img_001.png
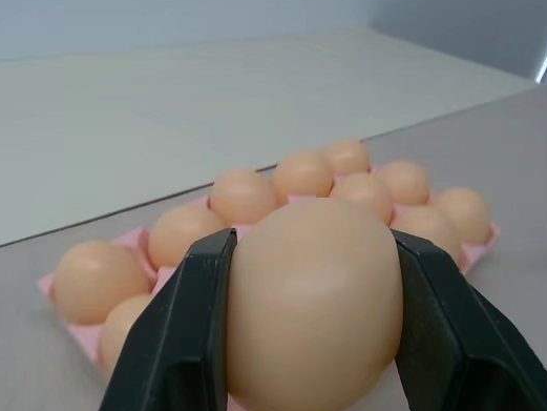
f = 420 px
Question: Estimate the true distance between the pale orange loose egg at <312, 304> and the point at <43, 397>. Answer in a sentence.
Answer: Between the pale orange loose egg at <312, 304> and the point at <43, 397>, the distance is 14.8 cm.

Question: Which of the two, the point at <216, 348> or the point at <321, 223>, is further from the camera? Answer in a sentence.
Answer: Of the pair the point at <216, 348> and the point at <321, 223>, the one farther out is the point at <321, 223>.

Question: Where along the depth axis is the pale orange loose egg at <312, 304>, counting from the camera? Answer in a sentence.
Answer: By my estimate, the pale orange loose egg at <312, 304> is 7.3 cm from the camera.

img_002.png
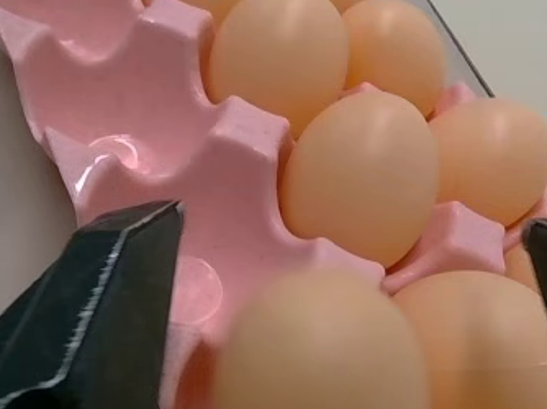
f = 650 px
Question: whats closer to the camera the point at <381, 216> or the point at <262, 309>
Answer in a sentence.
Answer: Looking at the point at <381, 216> and the point at <262, 309>, the camera sits closer to the point at <262, 309>.

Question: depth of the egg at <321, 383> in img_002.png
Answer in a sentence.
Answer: The egg at <321, 383> in img_002.png lies at roughly 10.0 cm from the camera.

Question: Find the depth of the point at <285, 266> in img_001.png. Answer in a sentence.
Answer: The z-distance from the camera to the point at <285, 266> in img_001.png is 7.8 cm.

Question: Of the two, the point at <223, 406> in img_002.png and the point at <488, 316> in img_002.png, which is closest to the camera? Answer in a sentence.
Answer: Depth-wise, of the point at <223, 406> in img_002.png and the point at <488, 316> in img_002.png, the nearer is the point at <223, 406> in img_002.png.

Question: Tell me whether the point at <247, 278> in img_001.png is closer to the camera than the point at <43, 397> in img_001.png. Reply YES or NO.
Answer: YES

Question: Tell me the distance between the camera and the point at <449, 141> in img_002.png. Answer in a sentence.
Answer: The depth at the point at <449, 141> in img_002.png is 18.1 cm.

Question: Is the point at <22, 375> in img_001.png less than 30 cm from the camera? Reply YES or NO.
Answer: YES

